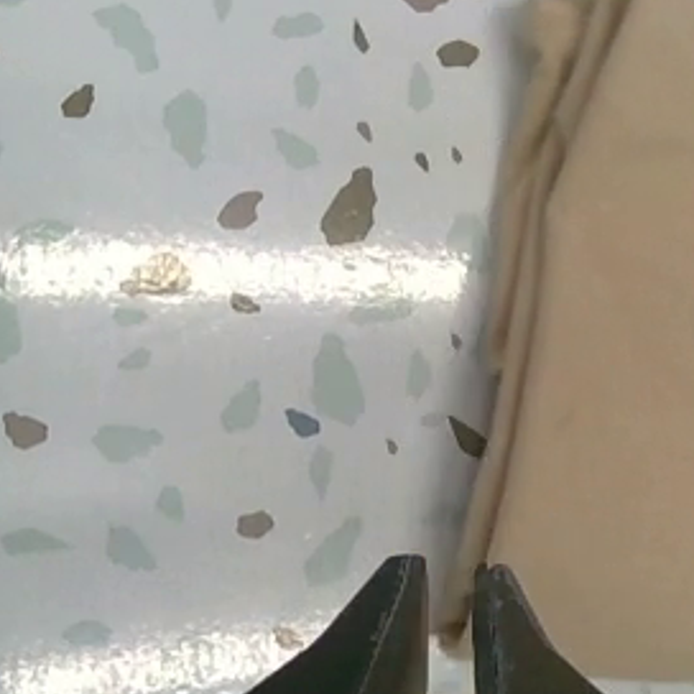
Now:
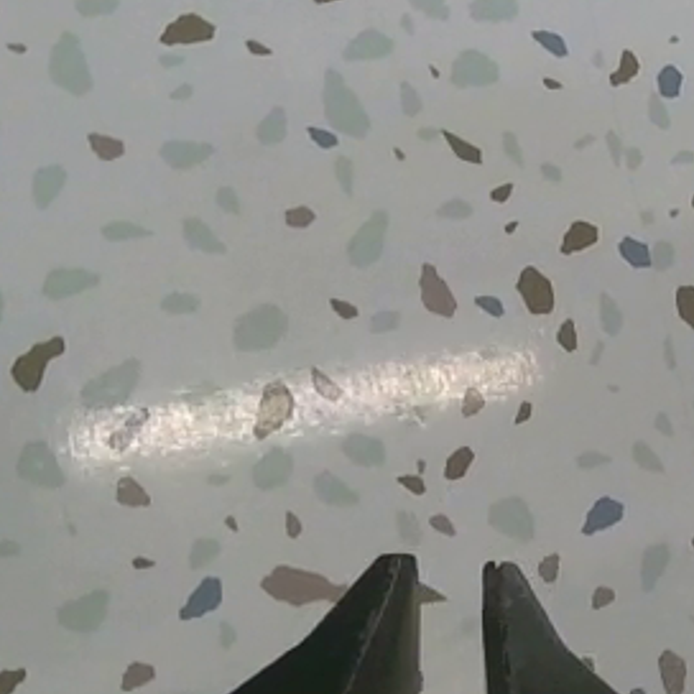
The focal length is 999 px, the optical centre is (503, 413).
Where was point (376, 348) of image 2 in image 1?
hidden
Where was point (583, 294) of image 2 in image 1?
[566, 617]
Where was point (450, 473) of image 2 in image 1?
out of view
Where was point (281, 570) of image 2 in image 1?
out of view
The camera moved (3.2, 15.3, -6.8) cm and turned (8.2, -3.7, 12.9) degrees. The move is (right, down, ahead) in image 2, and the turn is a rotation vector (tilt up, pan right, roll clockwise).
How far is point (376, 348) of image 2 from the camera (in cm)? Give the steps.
Same point in image 1: hidden, so can't triangulate
Depth ≈ 35.0 cm
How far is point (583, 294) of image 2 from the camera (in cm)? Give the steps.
Same point in image 1: (566, 617)
Lens distortion: small
Without the rotation = (566, 617) rotated by (-8.2, 3.7, -12.9) degrees = (697, 745)
Parallax in y = 745 − 294 = 451 px
Pixels from centre = 745 − 413 = 332 px
Depth = (focal length × move down − pixels from centre × move ahead) / parallax = (999 × 15.3 − 332 × (-6.8)) / 451 = (15284.7 − (-2257.6)) / 451 = 17542.3 / 451 = 38.9 cm
